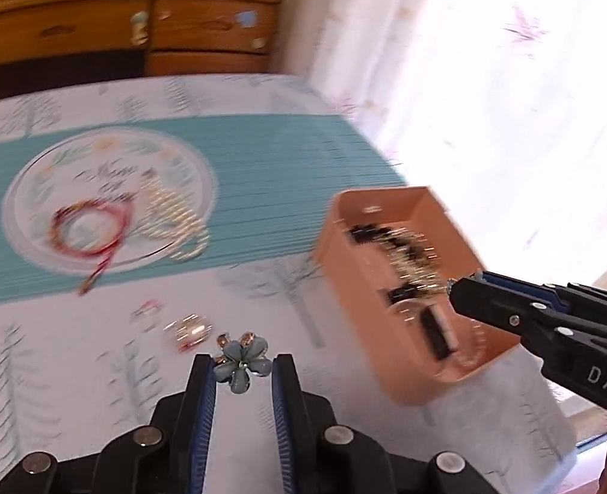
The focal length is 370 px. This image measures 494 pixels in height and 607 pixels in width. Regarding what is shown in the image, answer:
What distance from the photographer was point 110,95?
16.24 inches

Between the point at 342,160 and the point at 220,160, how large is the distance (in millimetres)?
146

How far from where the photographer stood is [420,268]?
31.6cm

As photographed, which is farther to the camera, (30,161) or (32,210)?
(30,161)

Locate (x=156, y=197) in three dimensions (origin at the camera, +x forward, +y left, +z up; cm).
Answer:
(30.8, 12.9, 4.5)

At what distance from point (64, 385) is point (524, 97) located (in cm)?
54.7

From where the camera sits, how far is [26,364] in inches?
7.06

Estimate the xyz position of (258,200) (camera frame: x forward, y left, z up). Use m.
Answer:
(0.341, 0.041, 0.043)

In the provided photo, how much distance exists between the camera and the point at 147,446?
0.222 feet

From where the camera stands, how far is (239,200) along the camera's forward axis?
0.334 m

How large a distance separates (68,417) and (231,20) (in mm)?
979

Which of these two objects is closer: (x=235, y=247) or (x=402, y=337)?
(x=402, y=337)

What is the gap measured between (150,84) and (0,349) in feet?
1.335

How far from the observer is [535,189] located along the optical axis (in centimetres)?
42.3

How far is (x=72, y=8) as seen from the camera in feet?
2.094

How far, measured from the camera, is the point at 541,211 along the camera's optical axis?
1.405 feet

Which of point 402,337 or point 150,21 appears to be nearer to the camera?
point 402,337

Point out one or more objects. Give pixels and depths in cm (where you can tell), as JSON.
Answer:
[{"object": "red cord bracelet", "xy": [86, 230]}, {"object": "pearl necklace", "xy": [174, 223]}, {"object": "dark bead bracelet", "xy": [375, 236]}, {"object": "blue flower earring", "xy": [243, 365], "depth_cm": 12.2}, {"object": "pink box", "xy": [405, 373], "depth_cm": 22.4}]
